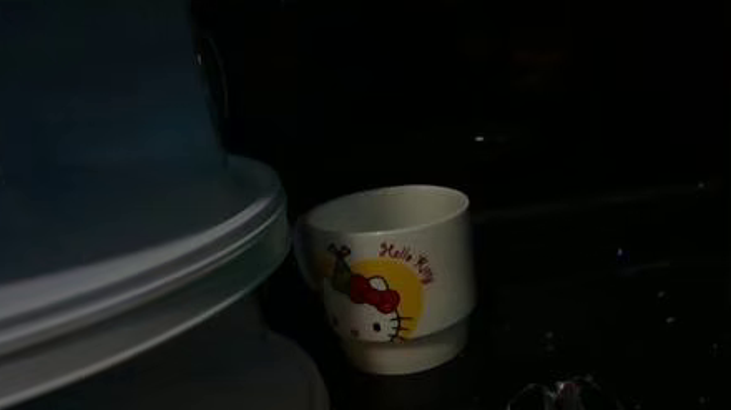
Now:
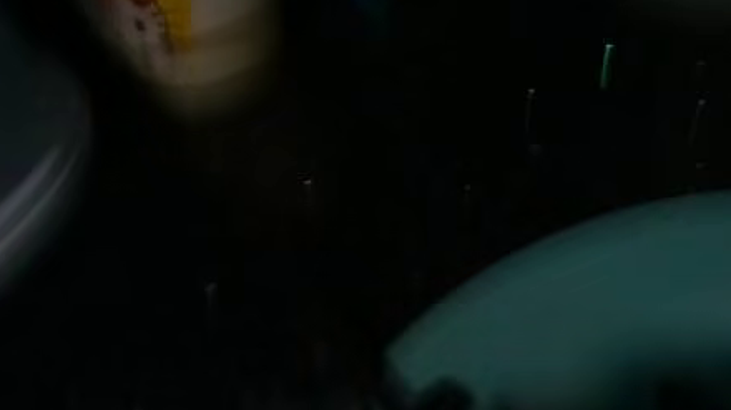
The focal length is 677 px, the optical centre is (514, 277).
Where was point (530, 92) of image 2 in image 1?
[700, 402]
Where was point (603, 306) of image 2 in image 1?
out of view
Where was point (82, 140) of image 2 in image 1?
out of view
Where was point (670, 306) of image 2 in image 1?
out of view
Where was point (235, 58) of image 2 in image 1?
[438, 357]
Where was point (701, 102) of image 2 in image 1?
out of view
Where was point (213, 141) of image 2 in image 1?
out of view
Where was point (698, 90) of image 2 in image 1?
out of view
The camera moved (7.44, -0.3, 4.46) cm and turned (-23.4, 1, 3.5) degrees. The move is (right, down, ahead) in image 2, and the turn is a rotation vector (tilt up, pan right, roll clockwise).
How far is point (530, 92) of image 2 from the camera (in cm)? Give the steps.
In image 1: (700, 402)
Lens distortion: small
With the camera's turn undone = (700, 402) rotated by (23.4, -1, -3.5) degrees = (688, 110)
Disparity in x = 688 - 530 = 158 px
Pixels from centre = 688 - 514 = 174 px
Depth = (focal length * move right - pixels from centre * move ahead) / disparity = (677 * 7.44 - 174 * 4.46) / 158 = (5036.88 - 776.04) / 158 = 4260.84 / 158 = 27.0 cm
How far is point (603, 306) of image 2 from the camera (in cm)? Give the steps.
In image 1: out of view, so can't triangulate
Depth ≈ 17.1 cm
